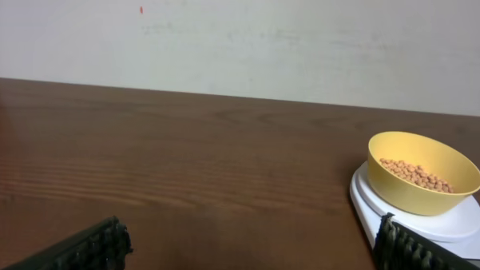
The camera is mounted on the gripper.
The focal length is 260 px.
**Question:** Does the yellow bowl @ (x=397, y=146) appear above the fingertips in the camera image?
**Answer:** yes

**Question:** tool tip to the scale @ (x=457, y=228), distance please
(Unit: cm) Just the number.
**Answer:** 28.6

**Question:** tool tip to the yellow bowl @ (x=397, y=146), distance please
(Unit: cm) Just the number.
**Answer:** 32.3

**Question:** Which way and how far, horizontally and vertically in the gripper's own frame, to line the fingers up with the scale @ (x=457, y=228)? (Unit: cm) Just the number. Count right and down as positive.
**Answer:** [21.6, 12.9]

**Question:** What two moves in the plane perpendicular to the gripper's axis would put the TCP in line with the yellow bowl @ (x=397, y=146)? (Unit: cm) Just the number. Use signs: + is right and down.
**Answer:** [19.4, 8.5]

